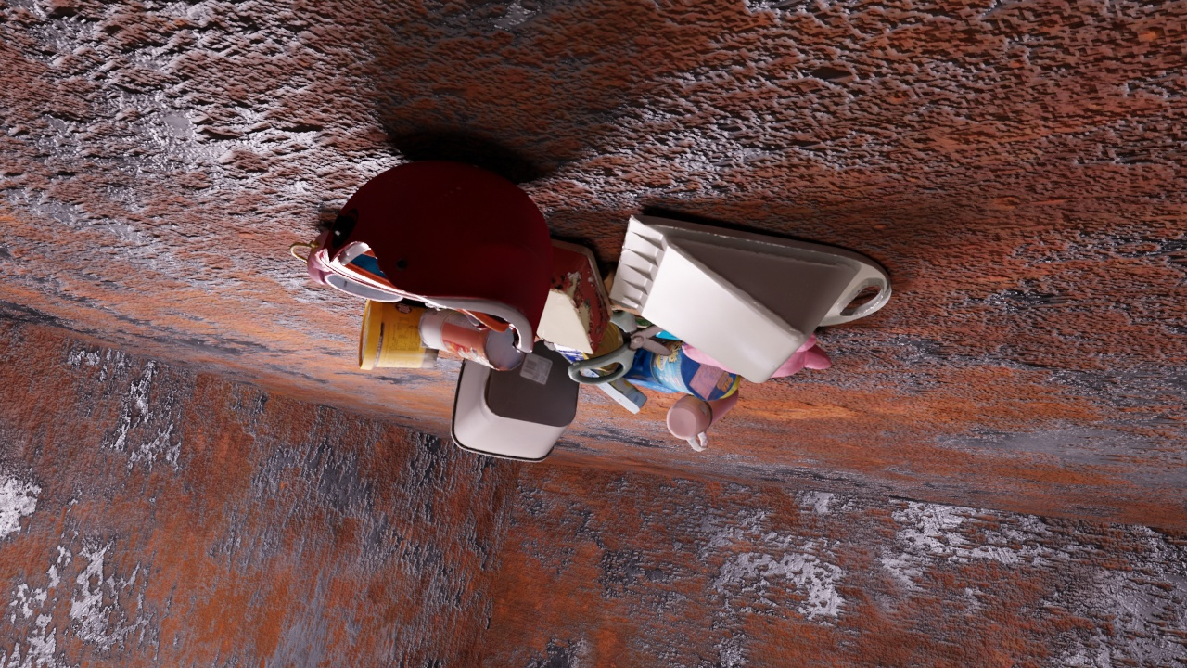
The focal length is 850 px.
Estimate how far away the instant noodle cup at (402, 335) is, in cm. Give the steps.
Edge pixels: (358, 350), (437, 350)
Real size across the view: about 12.6 cm
Size in the image = 437 - 358 = 79 px
Distance from the camera = focal length * real size / size in the image = 850 * 12.6 / 79 = 135.6 cm
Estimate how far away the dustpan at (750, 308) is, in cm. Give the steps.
Edge pixels: (620, 255), (887, 301)
Real size across the view: about 29.1 cm
Size in the image = sqrt((887 - 620)^2 + (301 - 255)^2) = 271 px
Distance from the camera = focal length * real size / size in the image = 850 * 29.1 / 271 = 91.3 cm
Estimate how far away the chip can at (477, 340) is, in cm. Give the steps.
Edge pixels: (419, 322), (524, 356)
Real size across the view: about 16.0 cm
Size in the image = sqrt((524 - 419)^2 + (356 - 322)^2) = 110 px
Distance from the camera = focal length * real size / size in the image = 850 * 16.0 / 110 = 123.6 cm
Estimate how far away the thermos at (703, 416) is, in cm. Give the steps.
Edge pixels: (736, 391), (695, 450)
Real size across the view: about 11.7 cm
Size in the image = sqrt((736 - 695)^2 + (450 - 391)^2) = 72 px
Distance from the camera = focal length * real size / size in the image = 850 * 11.7 / 72 = 138.1 cm
